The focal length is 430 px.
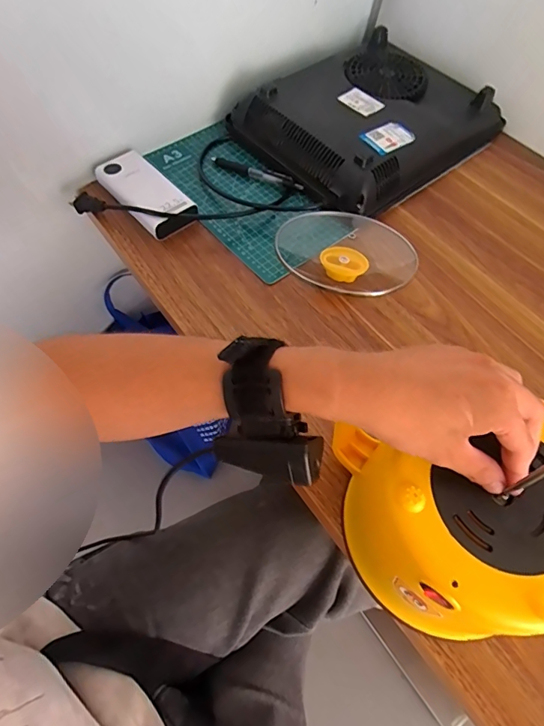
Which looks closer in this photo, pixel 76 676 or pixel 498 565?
pixel 498 565

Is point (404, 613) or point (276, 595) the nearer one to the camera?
point (404, 613)

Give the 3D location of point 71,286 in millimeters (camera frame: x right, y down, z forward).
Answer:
(-357, -137, 767)

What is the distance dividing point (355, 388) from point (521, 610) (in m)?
0.16

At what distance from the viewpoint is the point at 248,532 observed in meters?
0.46

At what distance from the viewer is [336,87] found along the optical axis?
2.057ft

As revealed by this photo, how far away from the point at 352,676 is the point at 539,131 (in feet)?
3.74

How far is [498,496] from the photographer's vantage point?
28.7 centimetres

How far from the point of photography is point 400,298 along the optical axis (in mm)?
512

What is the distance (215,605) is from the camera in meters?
0.44

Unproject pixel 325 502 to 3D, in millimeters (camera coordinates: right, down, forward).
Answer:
(49, 128, 393)

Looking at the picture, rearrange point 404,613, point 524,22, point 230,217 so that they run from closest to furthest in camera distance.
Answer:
1. point 404,613
2. point 230,217
3. point 524,22

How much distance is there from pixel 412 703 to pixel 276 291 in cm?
95.7

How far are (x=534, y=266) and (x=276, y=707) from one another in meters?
0.59

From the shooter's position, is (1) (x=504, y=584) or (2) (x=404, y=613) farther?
(2) (x=404, y=613)

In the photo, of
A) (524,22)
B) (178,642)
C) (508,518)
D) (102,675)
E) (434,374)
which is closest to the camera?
(434,374)

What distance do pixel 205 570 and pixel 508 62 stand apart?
2.734ft

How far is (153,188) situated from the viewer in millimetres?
571

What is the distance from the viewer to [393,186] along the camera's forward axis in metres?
0.57

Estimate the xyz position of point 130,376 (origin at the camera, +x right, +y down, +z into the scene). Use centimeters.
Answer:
(-8.7, 0.8, 26.4)

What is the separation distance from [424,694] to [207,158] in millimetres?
1125

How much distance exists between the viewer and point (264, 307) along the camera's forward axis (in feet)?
1.69

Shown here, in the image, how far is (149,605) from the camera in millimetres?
434
